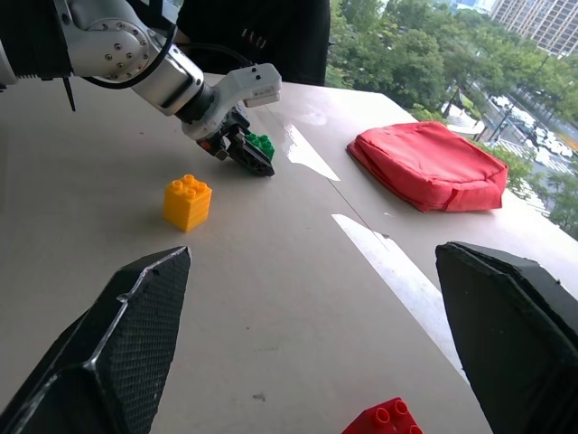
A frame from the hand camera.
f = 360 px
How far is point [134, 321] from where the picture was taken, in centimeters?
Roughly 6.7 centimeters from the viewpoint.
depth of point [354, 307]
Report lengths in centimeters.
Depth: 33.3 centimeters.
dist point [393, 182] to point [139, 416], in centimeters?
About 51.5 centimeters.
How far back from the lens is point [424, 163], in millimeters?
Around 581 millimeters.
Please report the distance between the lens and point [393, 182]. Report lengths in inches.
Estimated at 21.1 inches.
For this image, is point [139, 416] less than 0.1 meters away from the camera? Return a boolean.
true
